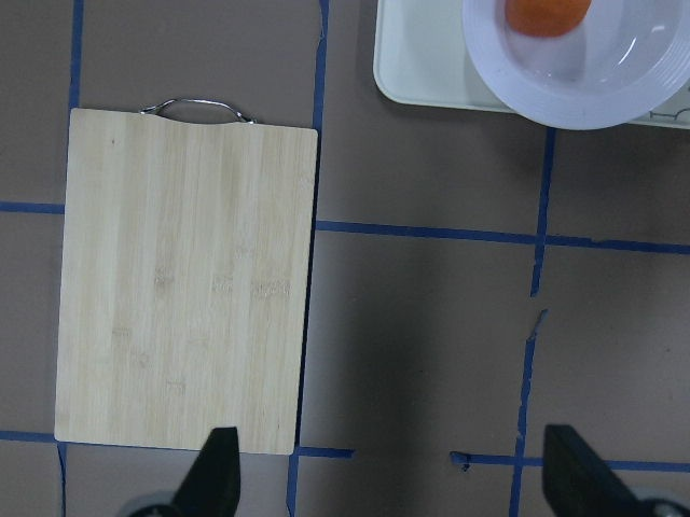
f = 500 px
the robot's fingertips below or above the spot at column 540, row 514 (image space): Above
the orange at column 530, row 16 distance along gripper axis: 31.8 centimeters
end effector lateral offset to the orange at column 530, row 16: Right by 14.9 centimeters
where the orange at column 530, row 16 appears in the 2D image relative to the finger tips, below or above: Above
